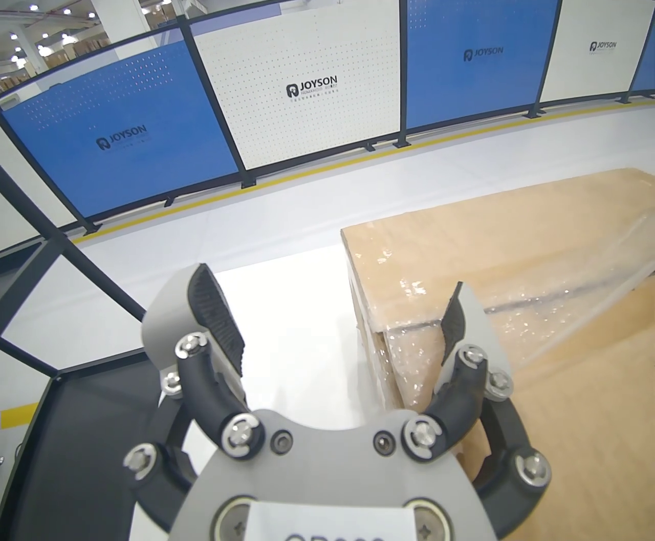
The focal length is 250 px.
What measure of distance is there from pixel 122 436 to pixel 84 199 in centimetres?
228.5

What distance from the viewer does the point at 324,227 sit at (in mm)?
1587

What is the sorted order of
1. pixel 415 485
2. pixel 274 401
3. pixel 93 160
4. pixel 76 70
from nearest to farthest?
1. pixel 415 485
2. pixel 274 401
3. pixel 76 70
4. pixel 93 160

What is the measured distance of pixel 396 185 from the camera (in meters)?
1.792

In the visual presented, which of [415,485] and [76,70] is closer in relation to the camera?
[415,485]

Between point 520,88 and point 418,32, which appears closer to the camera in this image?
point 418,32

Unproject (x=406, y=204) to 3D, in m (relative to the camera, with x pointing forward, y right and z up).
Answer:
(1.624, 0.501, 0.444)

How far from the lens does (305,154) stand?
2.158 metres

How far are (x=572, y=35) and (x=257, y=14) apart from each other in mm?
2703

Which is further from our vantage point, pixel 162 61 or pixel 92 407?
pixel 162 61

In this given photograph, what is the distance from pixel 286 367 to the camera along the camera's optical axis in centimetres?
31.3

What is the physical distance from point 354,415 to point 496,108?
117.66 inches

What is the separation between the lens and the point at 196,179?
6.659 ft

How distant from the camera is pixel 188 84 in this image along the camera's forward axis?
1616 millimetres

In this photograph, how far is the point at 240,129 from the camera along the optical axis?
75.03 inches

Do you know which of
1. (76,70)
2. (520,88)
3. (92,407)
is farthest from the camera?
(520,88)

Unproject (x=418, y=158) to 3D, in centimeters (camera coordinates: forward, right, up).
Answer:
(201.3, 72.7, 93.4)

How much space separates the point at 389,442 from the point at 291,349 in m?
0.287

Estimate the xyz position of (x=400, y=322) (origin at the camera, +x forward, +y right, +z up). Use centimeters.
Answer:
(14.5, 4.1, -3.0)

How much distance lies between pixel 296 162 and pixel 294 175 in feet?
0.464

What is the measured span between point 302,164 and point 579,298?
2.327 m

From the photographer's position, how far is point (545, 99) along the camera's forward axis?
7.223 feet

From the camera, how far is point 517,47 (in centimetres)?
186.9
